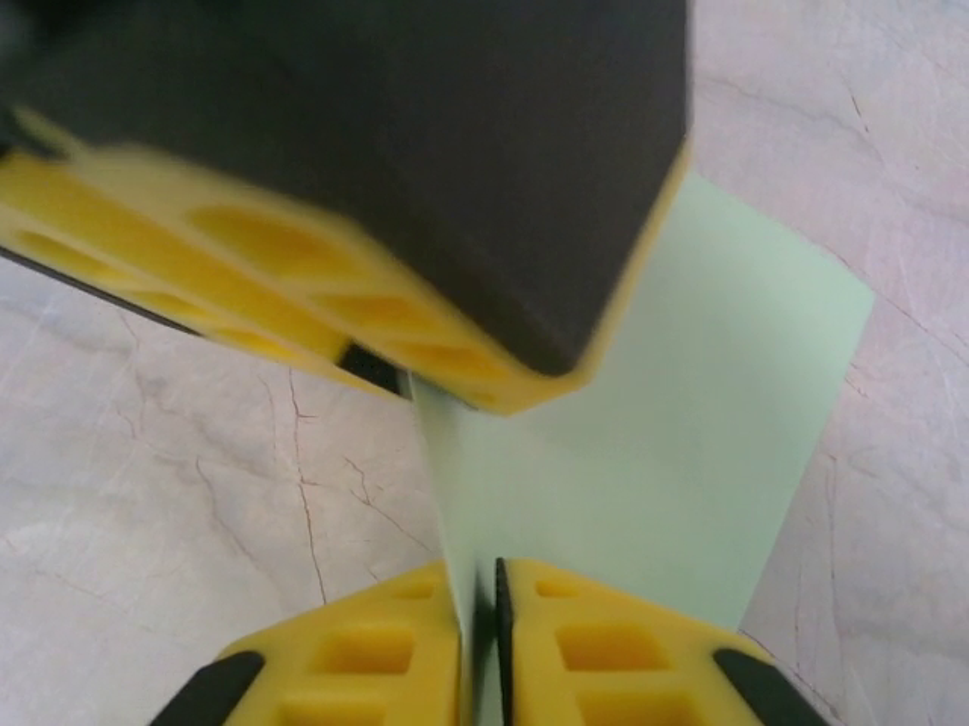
1. State the distance between the gripper fingertips and the paper at x=682, y=439. Give it in cm. Round it. Just the number.
7
